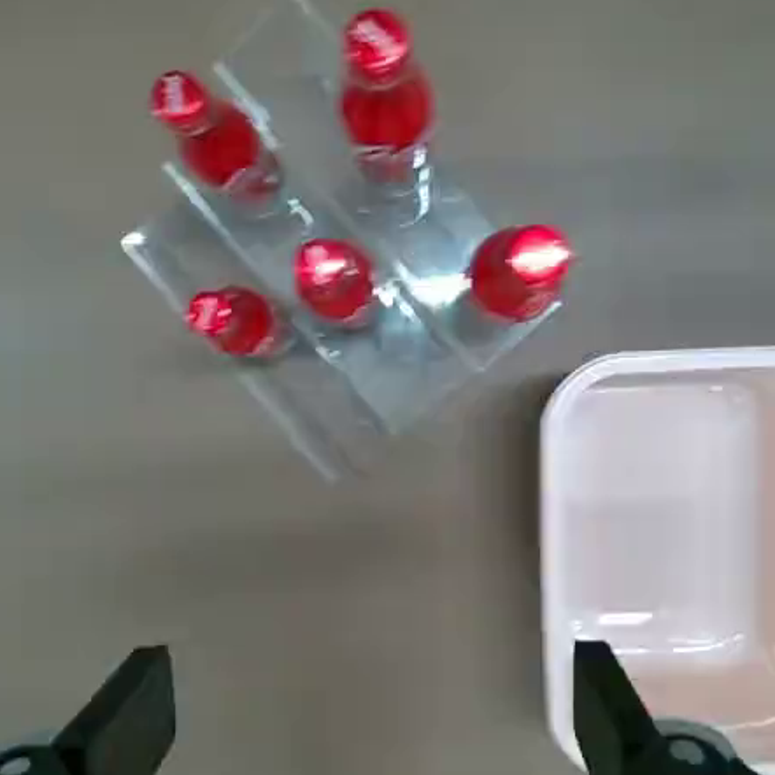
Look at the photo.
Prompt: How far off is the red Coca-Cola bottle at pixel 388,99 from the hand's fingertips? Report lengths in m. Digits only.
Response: 0.275

